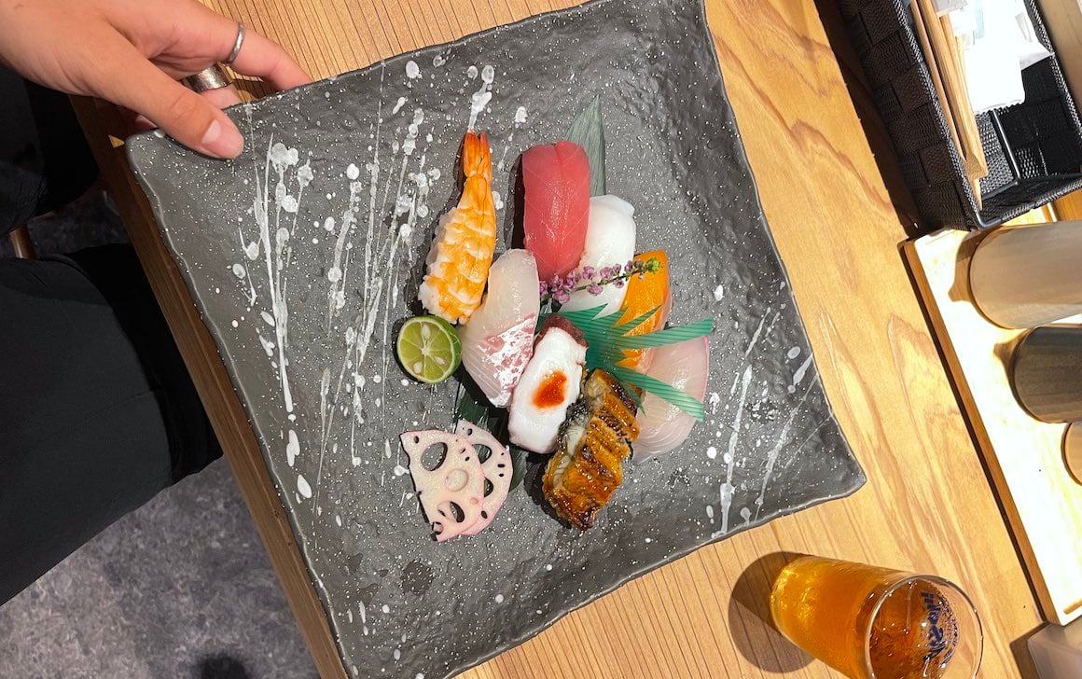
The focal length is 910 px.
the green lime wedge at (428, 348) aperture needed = 34 millimetres.
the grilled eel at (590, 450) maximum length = 73 millimetres.
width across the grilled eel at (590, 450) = 32 millimetres.
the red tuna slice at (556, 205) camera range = 445 millimetres.
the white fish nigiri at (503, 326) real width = 35 millimetres.
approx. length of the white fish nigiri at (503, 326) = 74 millimetres.
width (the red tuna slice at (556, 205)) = 32 millimetres.
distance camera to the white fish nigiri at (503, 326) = 440 millimetres.
